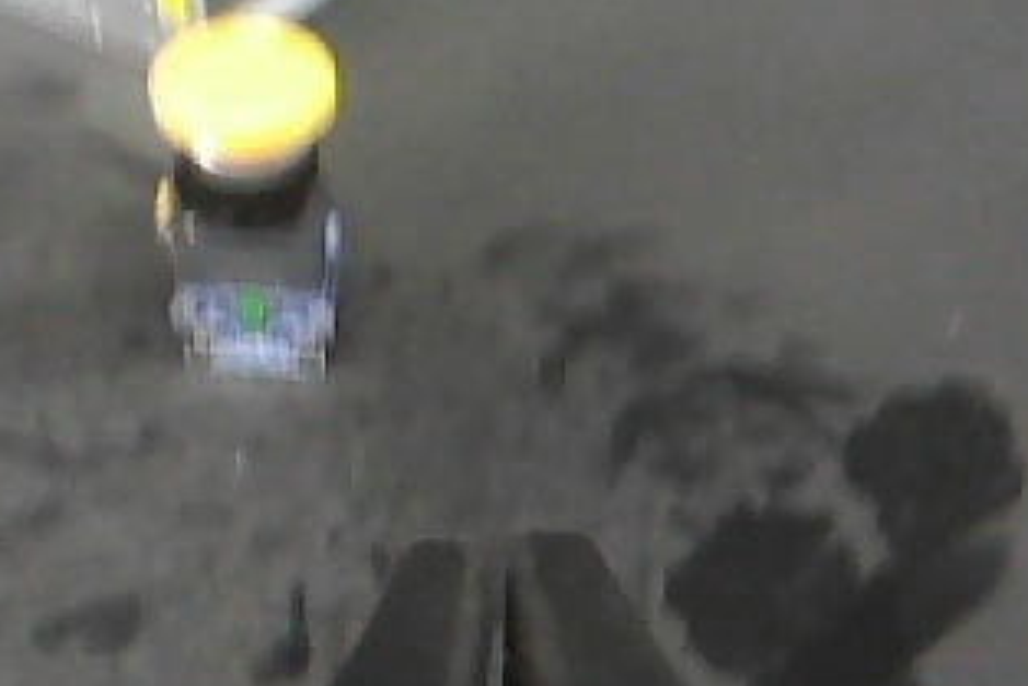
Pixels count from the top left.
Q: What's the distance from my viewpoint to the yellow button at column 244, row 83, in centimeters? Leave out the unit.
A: 34
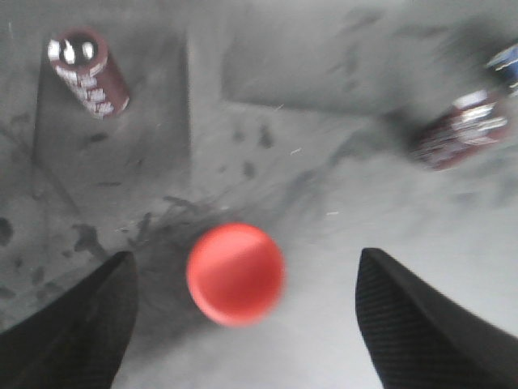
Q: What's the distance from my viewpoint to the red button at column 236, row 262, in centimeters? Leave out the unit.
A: 16
